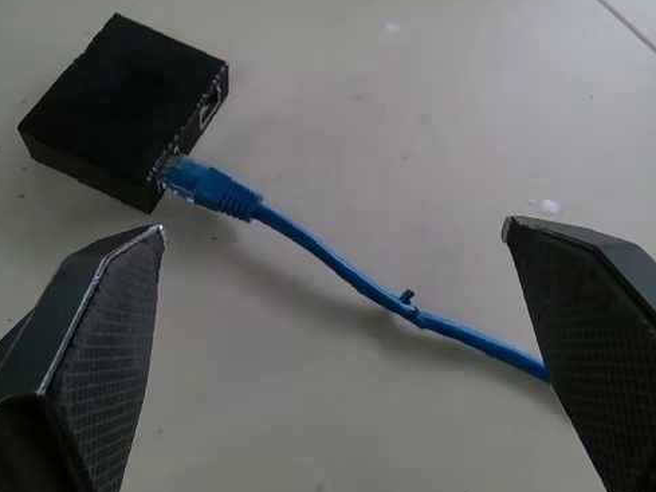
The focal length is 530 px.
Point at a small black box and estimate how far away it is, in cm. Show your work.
Position in the image: (138, 97)
Edge pixels: (77, 179), (170, 39)
Size in pixels = sqrt((170 - 77)^2 + (179 - 39)^2) = 168 px
Real size: about 6.0 cm
Depth = focal length * real size / size in pixels = 530 * 6.0 / 168 = 18.9 cm
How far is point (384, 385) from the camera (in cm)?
16.4
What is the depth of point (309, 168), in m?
0.196
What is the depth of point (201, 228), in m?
0.179
